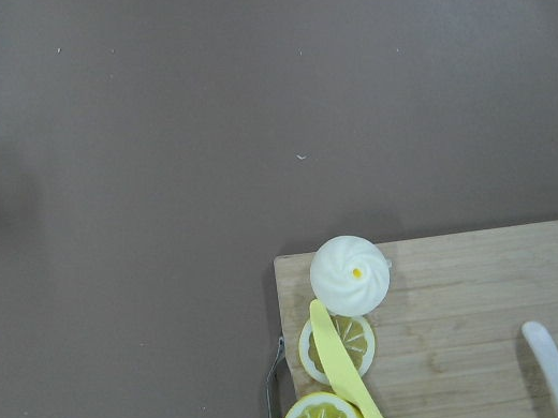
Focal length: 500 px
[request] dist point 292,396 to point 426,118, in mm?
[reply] 260
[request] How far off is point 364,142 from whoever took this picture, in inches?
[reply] 17
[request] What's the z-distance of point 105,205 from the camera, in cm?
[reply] 41
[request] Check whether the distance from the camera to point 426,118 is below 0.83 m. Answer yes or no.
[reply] Yes
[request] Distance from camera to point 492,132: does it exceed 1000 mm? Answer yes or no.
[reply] No
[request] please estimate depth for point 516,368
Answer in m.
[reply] 0.40
